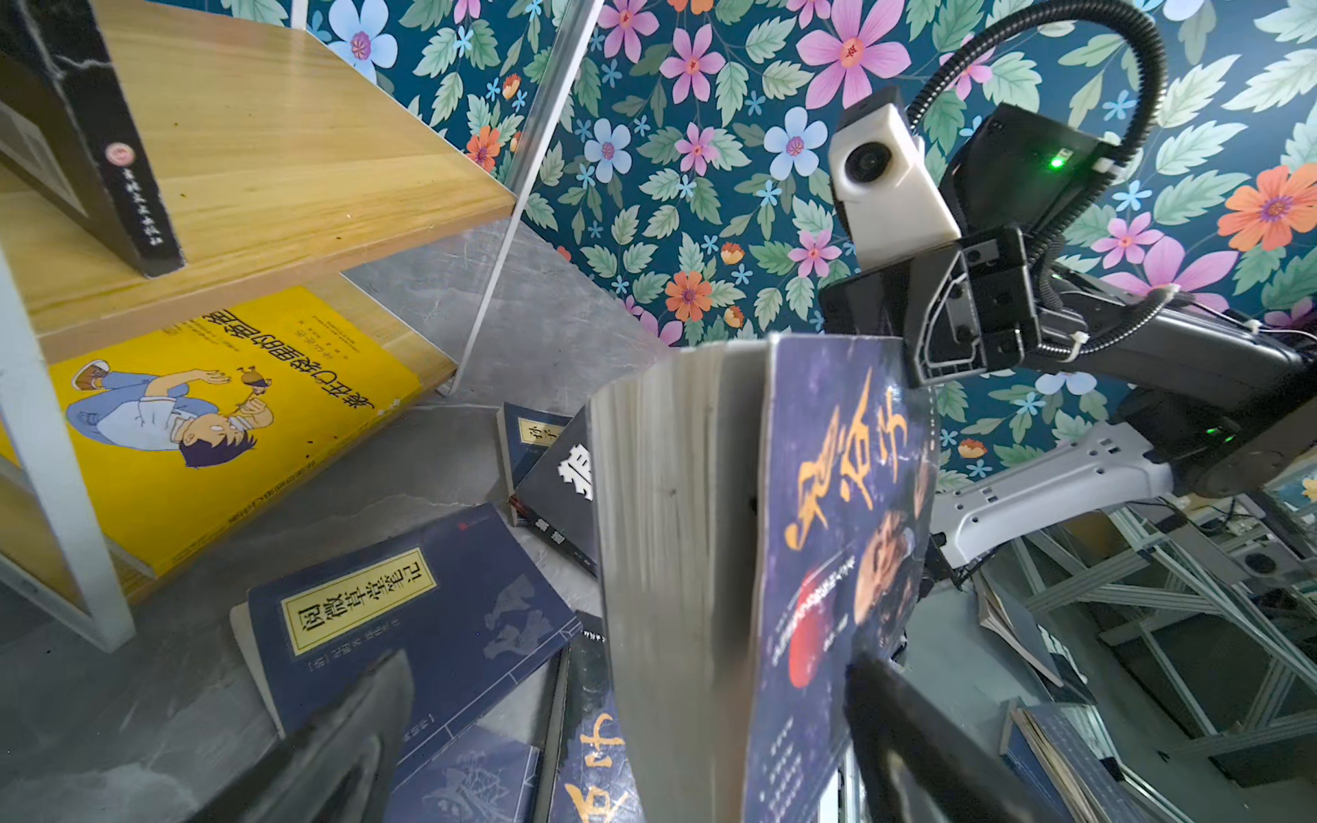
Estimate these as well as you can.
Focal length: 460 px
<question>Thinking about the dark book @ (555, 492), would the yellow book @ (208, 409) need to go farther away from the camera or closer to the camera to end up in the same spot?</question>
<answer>farther</answer>
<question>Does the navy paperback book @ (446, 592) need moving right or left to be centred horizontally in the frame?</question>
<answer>right</answer>
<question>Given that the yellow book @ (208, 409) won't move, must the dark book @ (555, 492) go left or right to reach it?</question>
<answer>left</answer>
